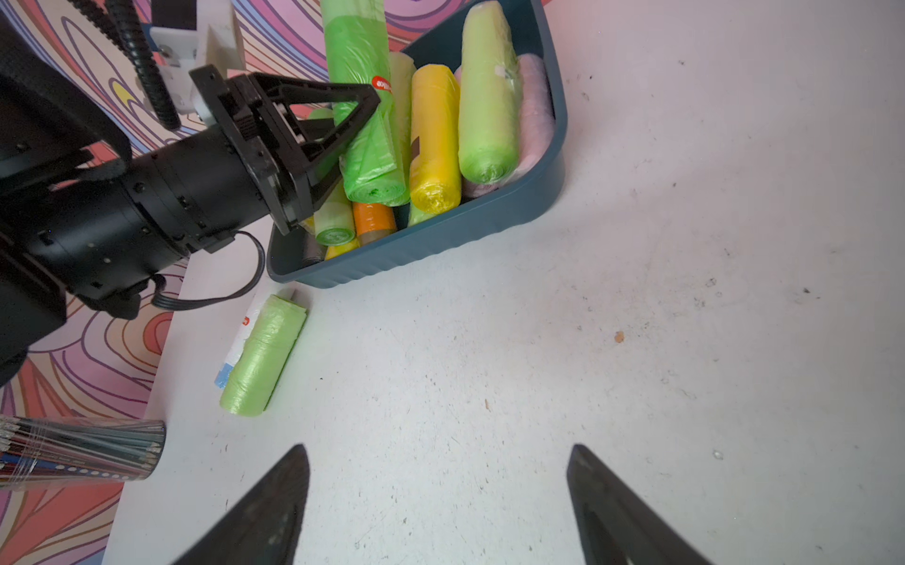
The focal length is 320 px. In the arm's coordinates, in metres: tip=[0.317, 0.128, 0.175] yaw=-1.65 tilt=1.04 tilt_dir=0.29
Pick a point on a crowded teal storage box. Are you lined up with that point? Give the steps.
Crowded teal storage box: at (431, 244)
Going straight down, the gripper lands at: (560, 460)
Gap right in the image ≈ -0.082 m
Gap up in the image ≈ 0.168 m
Image right, in the arm's axes = (cos(yaw), sin(yaw)) = (cos(-1.65), sin(-1.65)) = (-0.079, -0.997)
Image up, in the arm's axes = (-sin(yaw), cos(yaw)) = (0.997, -0.079)
Move = gap right × image right + gap up × image up = -0.082 × (-0.079, -0.997) + 0.168 × (0.997, -0.079) = (0.174, 0.068) m
Target = tip + move = (0.317, 0.128) + (0.174, 0.068) = (0.491, 0.196) m
Distance to move = √(0.174² + 0.068²) = 0.187 m
Lined up (within 0.02 m)? 0.187 ≥ 0.02, so no
